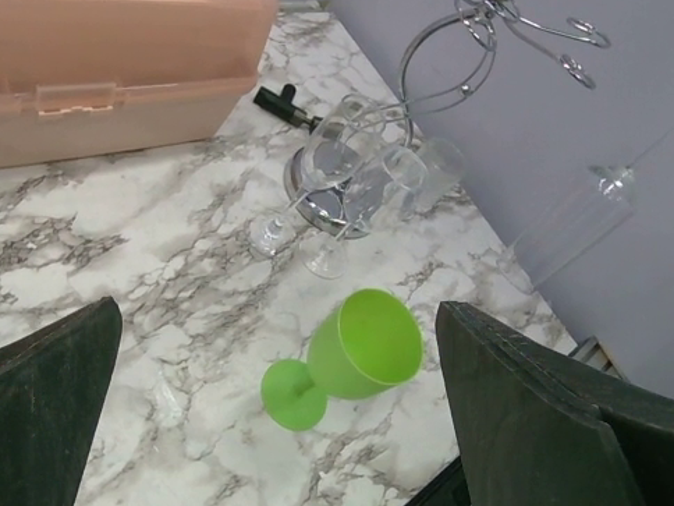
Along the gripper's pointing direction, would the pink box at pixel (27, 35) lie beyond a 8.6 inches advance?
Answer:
Yes.
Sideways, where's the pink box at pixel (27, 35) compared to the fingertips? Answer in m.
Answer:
left 0.212
